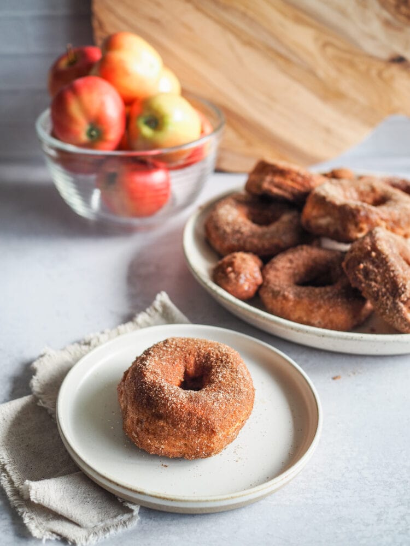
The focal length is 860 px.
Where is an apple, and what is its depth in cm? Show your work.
Position in the image: (88, 114)
Edges: (57, 93), (122, 135)
Size in the image = √((122 - 57)² + (135 - 93)²) = 77 px
True size ≈ 6.8 cm
Depth = focal length · true size / size in the image = 860 · 6.8 / 77 = 75.9 cm
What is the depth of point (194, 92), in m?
0.898
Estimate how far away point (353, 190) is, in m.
0.746
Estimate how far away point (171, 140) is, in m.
0.766
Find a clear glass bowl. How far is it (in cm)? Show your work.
Position in the image: (112, 198)
Edges: (53, 182), (214, 165)
Size in the image = √((214 - 53)² + (182 - 165)²) = 162 px
True size ≈ 14.8 cm
Depth = focal length · true size / size in the image = 860 · 14.8 / 162 = 78.6 cm
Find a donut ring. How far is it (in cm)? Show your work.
Position in the image: (185, 397)
Edges: (123, 416), (251, 379)
Size in the image = √((251 - 123)² + (416 - 379)²) = 133 px
True size ≈ 8.7 cm
Depth = focal length · true size / size in the image = 860 · 8.7 / 133 = 56.3 cm
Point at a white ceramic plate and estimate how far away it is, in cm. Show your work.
Position in the image: (194, 479)
Edges: (59, 422), (319, 433)
Size in the image = √((319 - 59)² + (433 - 422)²) = 260 px
True size ≈ 17.3 cm
Depth = focal length · true size / size in the image = 860 · 17.3 / 260 = 57.2 cm
